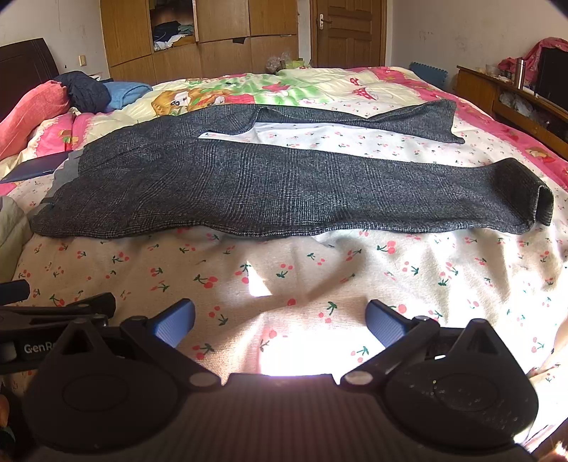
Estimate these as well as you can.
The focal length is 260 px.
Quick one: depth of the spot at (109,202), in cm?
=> 28.1 cm.
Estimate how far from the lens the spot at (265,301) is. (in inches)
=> 7.0 in.
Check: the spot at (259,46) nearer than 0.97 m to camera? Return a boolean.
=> False
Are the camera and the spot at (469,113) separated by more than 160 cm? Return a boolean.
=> False
